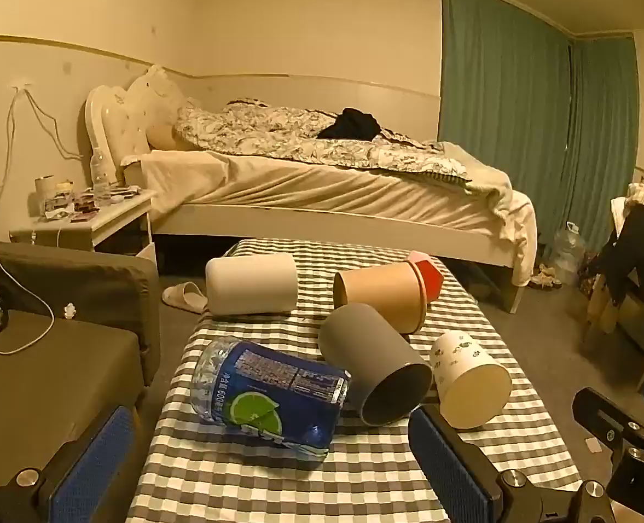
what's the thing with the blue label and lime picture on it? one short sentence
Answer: It's a plastic drink bottle lying on its side.
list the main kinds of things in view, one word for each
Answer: bottle, cups, table, bed, nightstand, sofa, curtains, slipper
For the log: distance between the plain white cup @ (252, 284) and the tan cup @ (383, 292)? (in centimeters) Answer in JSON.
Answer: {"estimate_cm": 14.2}
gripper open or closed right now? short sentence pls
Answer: The gripper is open.
